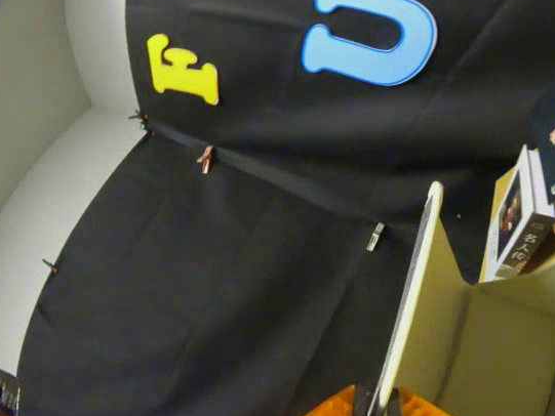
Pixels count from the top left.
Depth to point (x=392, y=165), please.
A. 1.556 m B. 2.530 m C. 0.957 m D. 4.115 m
C. 0.957 m
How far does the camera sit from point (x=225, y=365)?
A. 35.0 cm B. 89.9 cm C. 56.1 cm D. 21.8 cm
B. 89.9 cm
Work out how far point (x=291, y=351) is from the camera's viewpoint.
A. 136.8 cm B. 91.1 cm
B. 91.1 cm
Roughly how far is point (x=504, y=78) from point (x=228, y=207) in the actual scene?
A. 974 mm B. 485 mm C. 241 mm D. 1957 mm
A. 974 mm
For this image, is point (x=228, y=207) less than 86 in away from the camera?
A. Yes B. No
A. Yes
